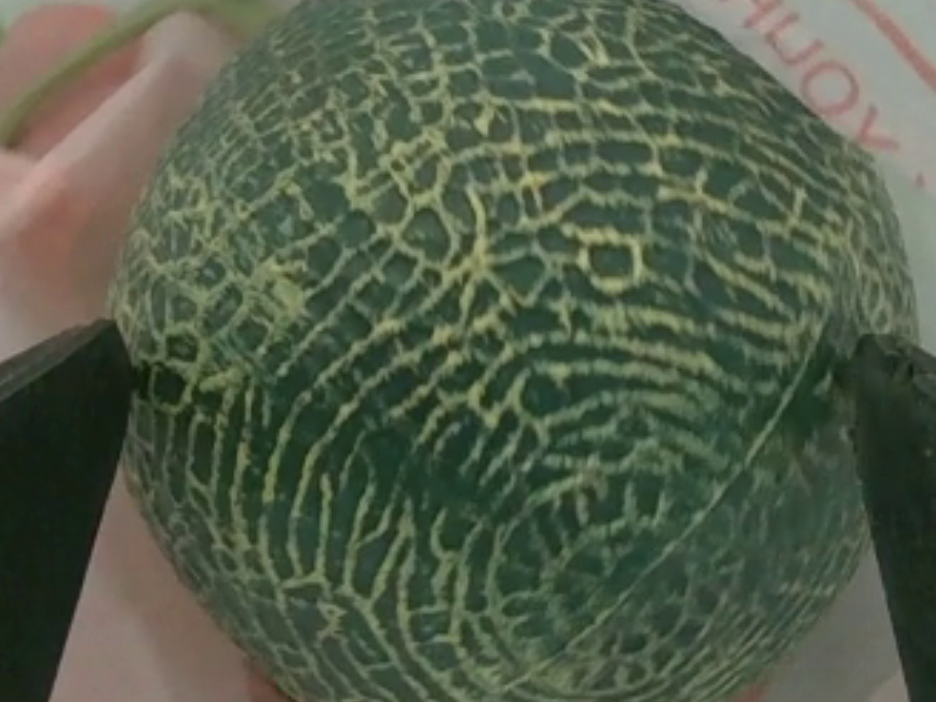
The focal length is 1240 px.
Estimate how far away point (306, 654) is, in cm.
14.6
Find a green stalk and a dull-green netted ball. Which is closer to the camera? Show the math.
Green stalk: at (115, 38), depth ≈ 28.2 cm
Dull-green netted ball: at (509, 341), depth ≈ 13.0 cm
Depths: 13.0 < 28.2
Closer: dull-green netted ball
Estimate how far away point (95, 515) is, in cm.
14.1
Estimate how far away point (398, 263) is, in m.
0.13
